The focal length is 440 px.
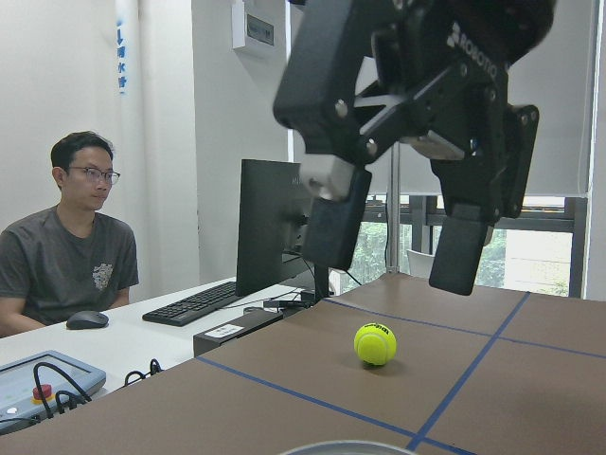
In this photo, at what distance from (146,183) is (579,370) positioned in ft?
7.236

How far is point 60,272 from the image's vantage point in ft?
4.727

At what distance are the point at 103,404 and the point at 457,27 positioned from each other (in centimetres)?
62.7

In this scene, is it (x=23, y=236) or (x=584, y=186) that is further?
(x=584, y=186)

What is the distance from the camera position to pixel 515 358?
741 millimetres

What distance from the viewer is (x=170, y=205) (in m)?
2.334

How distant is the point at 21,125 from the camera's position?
200.6cm

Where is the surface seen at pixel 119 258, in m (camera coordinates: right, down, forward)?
(-0.675, 0.107, 1.621)

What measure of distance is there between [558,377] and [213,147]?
1.947 metres

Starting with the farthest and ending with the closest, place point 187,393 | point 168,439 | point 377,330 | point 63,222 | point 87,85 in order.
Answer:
point 87,85 > point 63,222 > point 377,330 > point 187,393 > point 168,439

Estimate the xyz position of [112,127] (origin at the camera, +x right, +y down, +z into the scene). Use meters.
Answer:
(-1.008, -0.538, 2.323)

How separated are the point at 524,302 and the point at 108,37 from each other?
228.1 cm

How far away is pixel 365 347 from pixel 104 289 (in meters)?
1.175

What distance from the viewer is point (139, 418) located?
565 mm

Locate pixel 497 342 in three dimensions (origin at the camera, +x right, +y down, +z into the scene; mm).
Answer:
(360, 209, 812)

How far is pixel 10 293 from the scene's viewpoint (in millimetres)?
1336

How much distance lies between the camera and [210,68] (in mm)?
2238

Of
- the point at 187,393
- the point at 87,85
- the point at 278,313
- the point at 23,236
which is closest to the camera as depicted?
the point at 187,393

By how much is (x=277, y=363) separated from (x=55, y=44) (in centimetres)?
208.6

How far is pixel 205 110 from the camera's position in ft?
7.332

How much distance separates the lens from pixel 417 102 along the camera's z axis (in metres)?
0.173

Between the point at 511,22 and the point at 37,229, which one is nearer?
the point at 511,22

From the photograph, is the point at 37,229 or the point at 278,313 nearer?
the point at 278,313
